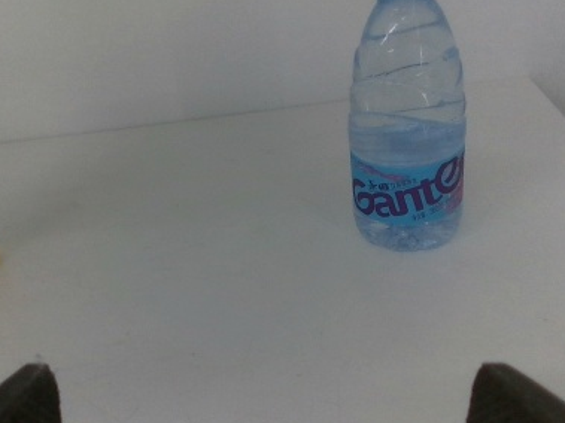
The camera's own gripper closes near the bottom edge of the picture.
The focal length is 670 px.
Going by the hand-eye camera, the hand must shift toward the bottle at (x=407, y=96) up.
The bottle at (x=407, y=96) lies ahead of the gripper tips, along the gripper axis, by 26 centimeters.
The lateral correction needed for the bottle at (x=407, y=96) is to the right.
